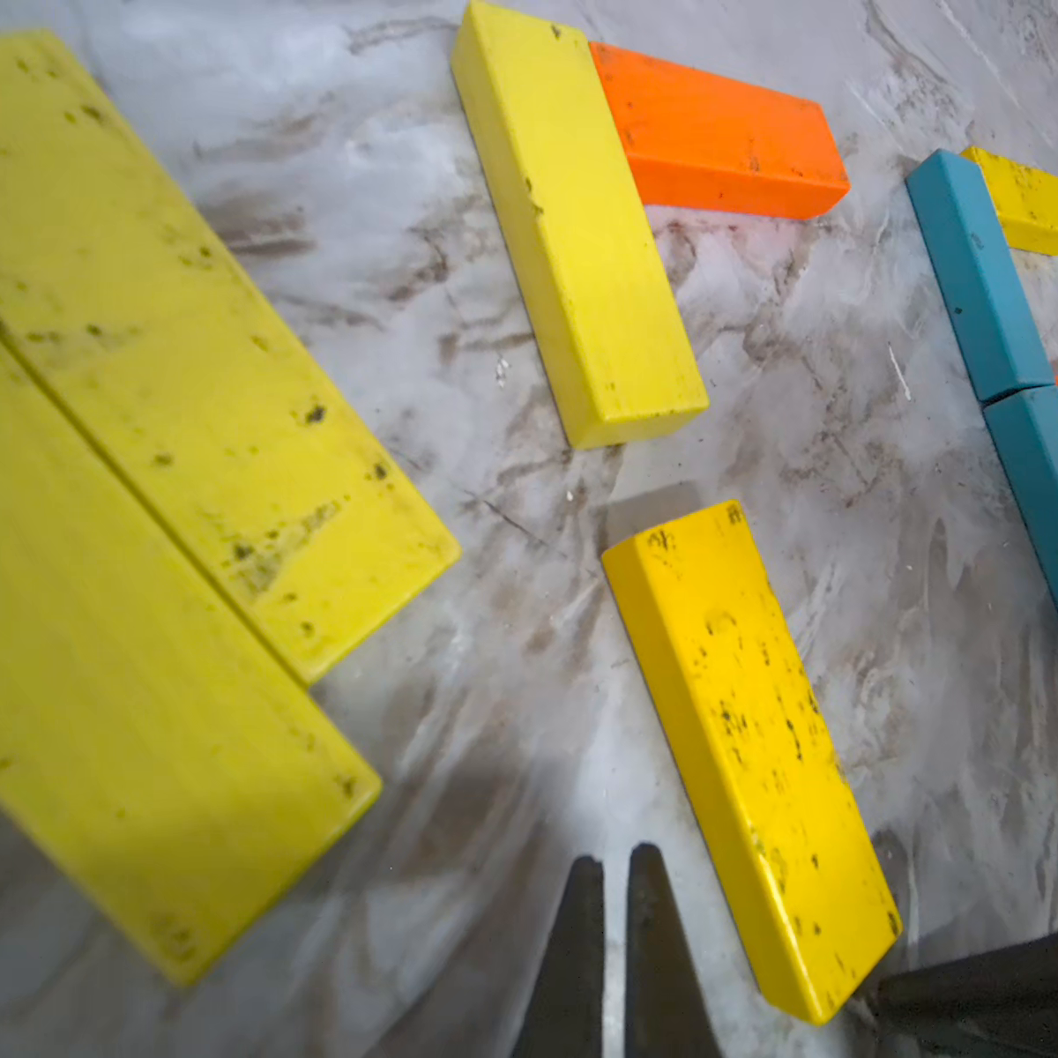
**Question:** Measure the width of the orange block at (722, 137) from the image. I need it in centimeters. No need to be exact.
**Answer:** About 4 cm.

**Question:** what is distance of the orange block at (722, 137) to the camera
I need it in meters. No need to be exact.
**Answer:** About 0.15 m.

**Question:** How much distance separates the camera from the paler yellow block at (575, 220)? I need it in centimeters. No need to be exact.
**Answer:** About 12 cm.

